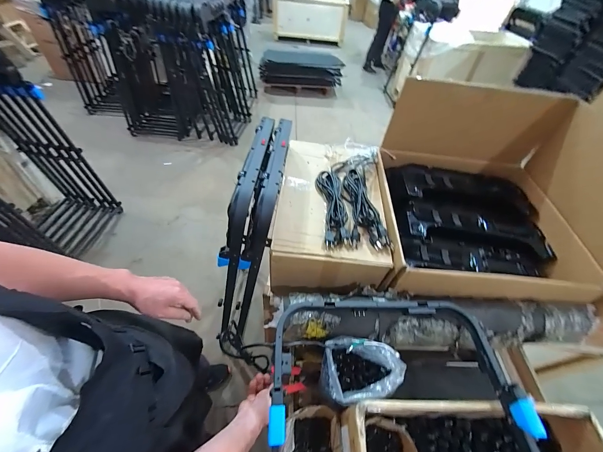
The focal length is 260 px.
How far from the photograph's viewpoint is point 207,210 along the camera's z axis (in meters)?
2.038

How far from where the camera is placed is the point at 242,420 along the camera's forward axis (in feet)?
1.757

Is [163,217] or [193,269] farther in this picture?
[163,217]

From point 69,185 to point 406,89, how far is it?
216.5 cm

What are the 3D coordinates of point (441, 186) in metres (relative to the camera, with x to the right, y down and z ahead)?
(0.507, -0.142, 0.962)

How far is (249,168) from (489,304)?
752mm

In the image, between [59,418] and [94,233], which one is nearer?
[59,418]

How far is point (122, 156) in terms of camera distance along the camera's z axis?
2.206 meters

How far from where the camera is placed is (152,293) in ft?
1.720

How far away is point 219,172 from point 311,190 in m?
1.603

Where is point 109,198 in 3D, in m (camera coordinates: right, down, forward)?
(-1.375, -0.196, 1.893)

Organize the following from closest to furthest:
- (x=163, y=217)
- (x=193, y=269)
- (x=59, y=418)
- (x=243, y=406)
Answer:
(x=59, y=418) → (x=243, y=406) → (x=193, y=269) → (x=163, y=217)

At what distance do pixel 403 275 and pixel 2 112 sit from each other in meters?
2.194

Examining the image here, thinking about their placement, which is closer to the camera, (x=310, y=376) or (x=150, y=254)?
(x=310, y=376)

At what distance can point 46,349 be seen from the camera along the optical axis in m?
0.282

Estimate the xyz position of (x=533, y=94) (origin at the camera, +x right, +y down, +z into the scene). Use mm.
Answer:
(690, -390, 788)

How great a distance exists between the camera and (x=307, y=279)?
784 mm

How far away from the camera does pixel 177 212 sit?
6.637 feet

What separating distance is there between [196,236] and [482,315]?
1.776 meters

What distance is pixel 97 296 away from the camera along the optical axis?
0.483 m

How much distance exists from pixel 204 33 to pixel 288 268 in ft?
6.768

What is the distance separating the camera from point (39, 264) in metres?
0.428

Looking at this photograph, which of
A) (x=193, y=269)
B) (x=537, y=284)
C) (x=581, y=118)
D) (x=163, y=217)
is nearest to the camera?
(x=537, y=284)
